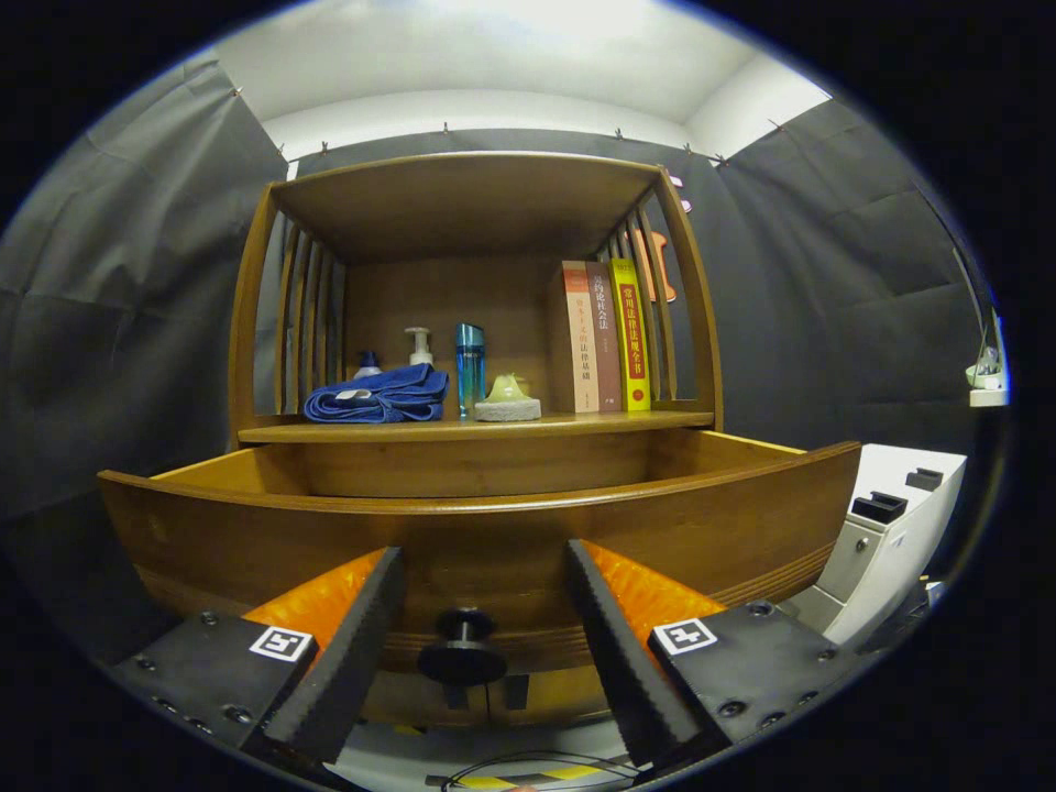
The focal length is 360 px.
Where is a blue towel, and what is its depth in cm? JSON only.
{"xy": [408, 388], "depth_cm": 48.9}
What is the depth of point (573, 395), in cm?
55.3
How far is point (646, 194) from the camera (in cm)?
43.1
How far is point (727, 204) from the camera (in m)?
1.177
